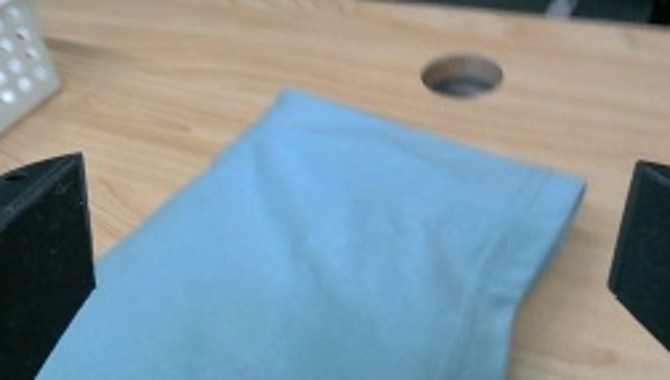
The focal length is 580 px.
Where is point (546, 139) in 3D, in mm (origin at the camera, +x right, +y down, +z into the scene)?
(111, -27, 314)

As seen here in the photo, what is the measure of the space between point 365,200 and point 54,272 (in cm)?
17.0

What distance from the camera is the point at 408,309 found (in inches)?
7.93

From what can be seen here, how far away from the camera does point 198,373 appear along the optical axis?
20.4 centimetres

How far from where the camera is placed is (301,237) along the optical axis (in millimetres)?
238

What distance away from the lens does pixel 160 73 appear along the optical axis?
41.7cm

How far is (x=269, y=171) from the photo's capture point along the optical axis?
10.70 inches

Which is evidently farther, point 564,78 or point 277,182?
point 564,78

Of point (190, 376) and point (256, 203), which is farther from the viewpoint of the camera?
point (256, 203)

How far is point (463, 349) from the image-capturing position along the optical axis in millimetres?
193

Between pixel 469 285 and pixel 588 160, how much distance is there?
0.425ft

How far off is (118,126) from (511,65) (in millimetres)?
258

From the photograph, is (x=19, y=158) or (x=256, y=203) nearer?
(x=256, y=203)

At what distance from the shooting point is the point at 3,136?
0.378 meters

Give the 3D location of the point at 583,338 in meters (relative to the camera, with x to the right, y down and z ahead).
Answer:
(0.094, 0.056, 0.231)

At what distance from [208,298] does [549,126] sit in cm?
20.6

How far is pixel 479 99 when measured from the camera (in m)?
0.347

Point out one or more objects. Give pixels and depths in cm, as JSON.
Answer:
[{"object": "cloth", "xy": [328, 275], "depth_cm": 22.0}]
